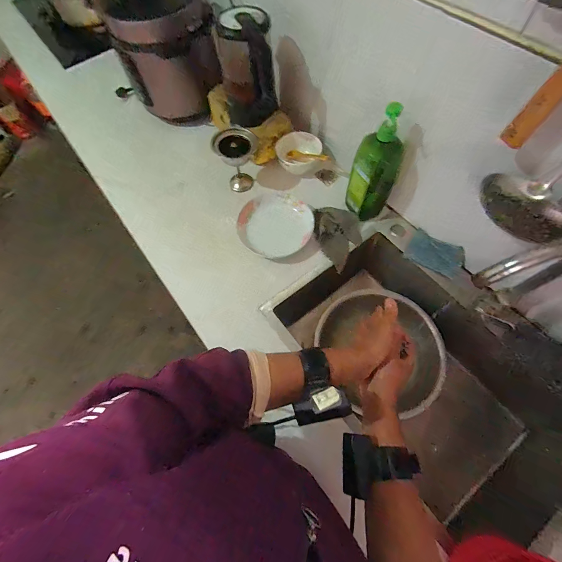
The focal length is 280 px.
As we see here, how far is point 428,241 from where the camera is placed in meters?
0.694

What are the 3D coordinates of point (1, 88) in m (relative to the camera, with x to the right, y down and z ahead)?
(-1.647, -1.133, 1.670)

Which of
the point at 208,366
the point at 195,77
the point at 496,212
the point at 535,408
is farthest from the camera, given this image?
the point at 195,77

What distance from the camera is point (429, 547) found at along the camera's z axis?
307 millimetres

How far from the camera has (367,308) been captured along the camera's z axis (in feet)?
2.454

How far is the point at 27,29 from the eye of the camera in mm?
1177

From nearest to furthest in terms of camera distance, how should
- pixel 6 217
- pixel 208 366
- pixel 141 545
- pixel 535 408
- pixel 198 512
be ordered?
pixel 141 545 < pixel 198 512 < pixel 208 366 < pixel 535 408 < pixel 6 217

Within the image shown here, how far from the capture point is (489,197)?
18.48 inches

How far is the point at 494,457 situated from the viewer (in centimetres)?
61.6

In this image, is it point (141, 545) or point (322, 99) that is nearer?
point (141, 545)

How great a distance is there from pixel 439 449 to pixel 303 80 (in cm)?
97.8

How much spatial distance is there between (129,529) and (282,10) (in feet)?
3.095

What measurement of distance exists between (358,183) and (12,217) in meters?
2.080

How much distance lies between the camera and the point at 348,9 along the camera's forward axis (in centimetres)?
61.8

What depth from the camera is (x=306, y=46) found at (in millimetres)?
701

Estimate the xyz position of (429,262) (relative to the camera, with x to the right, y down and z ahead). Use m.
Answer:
(0.368, -0.046, 0.701)

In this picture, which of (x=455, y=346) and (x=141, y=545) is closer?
(x=141, y=545)

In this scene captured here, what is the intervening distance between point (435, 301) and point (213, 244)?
590 mm

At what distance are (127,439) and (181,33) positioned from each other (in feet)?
3.089

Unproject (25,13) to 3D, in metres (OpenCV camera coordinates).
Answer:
(-1.016, -1.065, 1.129)

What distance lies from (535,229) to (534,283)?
13.7cm

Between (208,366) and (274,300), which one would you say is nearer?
(208,366)

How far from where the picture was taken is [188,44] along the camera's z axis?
77.0 centimetres
